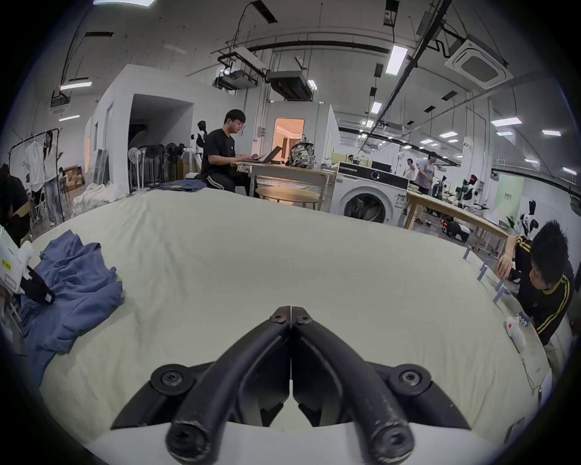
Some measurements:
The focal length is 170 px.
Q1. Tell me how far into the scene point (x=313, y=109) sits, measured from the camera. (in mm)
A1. 5143

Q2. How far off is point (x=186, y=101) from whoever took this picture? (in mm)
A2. 3251

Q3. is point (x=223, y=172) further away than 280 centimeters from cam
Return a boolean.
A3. false

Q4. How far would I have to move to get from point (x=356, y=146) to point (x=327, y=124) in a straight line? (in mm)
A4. 2138

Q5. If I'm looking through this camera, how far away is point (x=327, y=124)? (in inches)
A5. 209.5

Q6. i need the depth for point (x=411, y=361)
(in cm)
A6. 18.0

